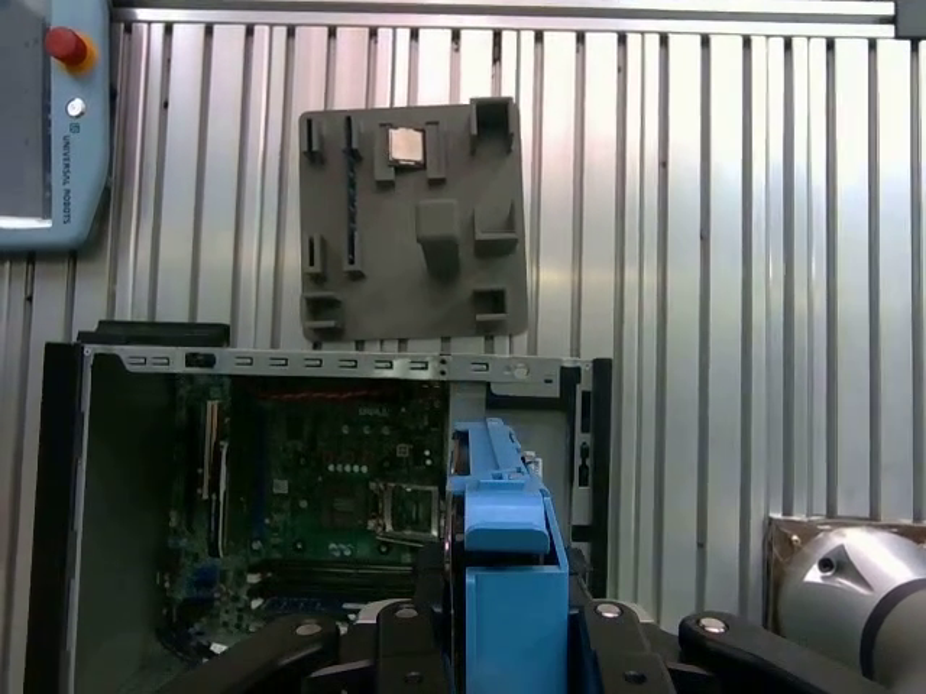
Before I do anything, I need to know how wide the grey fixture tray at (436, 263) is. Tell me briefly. The physical width of the grey fixture tray at (436, 263) comes out to 0.204 m.
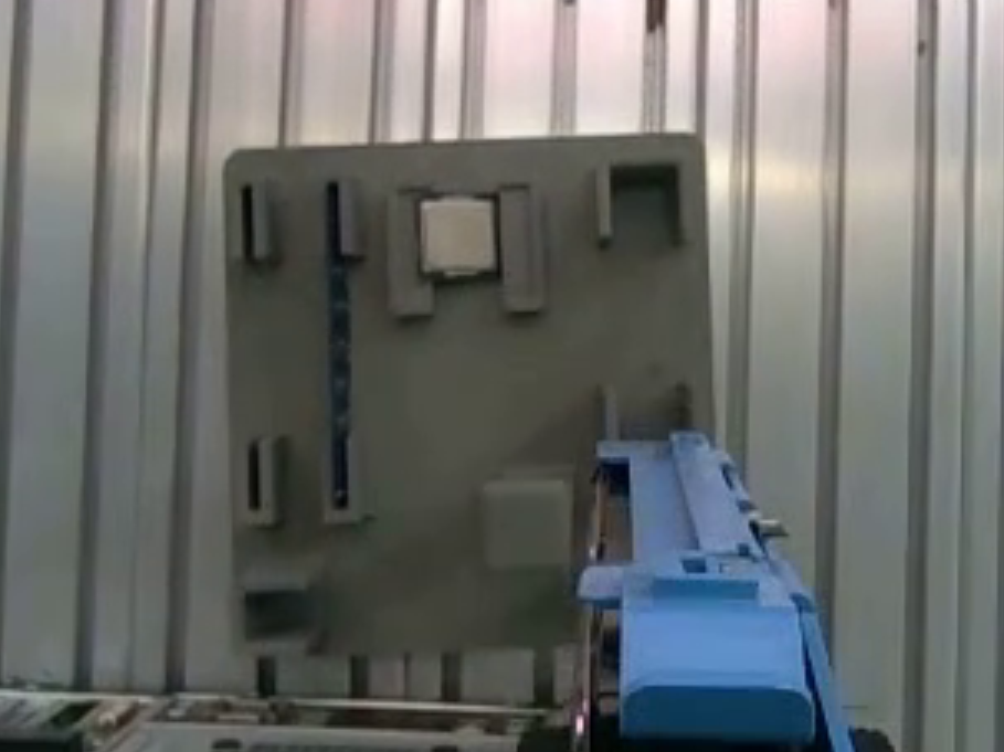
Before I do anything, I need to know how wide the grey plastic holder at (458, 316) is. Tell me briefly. The physical width of the grey plastic holder at (458, 316) comes out to 0.205 m.
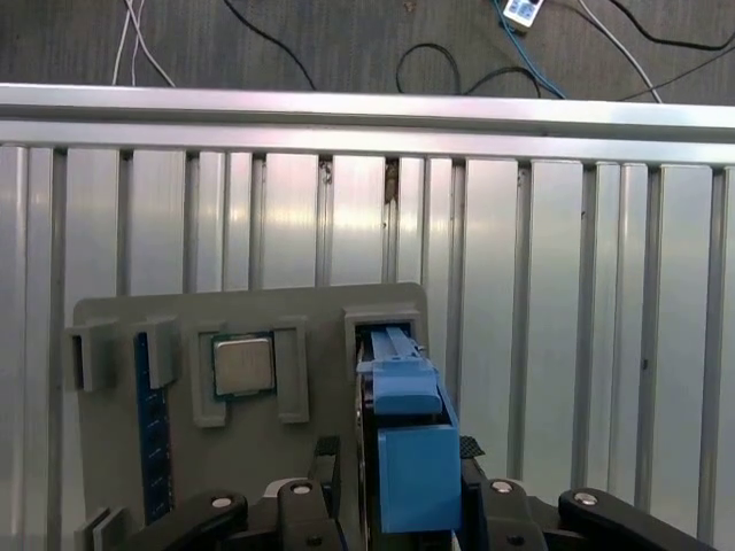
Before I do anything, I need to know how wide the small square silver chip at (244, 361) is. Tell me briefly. The physical width of the small square silver chip at (244, 361) comes out to 0.032 m.
